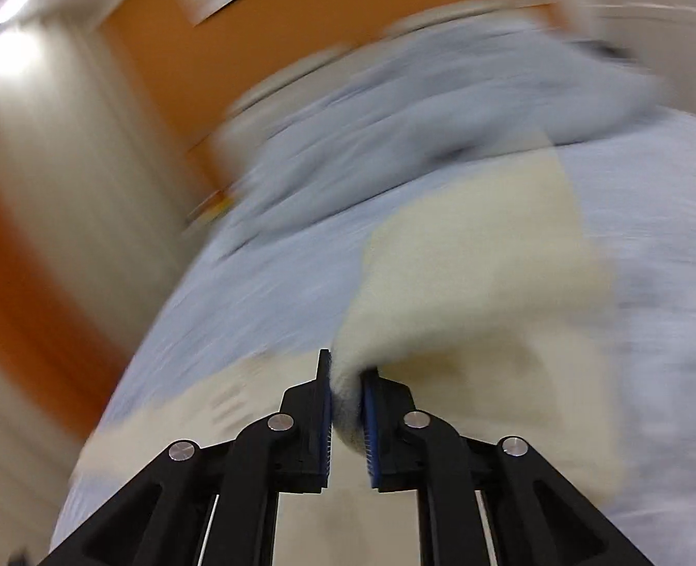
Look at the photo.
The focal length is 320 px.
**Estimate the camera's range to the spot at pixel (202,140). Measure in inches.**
The spot at pixel (202,140) sits about 67.5 in away.

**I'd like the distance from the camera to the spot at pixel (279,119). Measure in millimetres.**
1203 mm or so.

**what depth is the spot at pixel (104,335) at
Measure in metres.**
Roughly 1.092 m.

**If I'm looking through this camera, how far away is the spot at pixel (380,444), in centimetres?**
6.8 cm or so.

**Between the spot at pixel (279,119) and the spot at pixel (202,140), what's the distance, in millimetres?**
831 mm

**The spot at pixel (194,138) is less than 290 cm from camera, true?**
yes

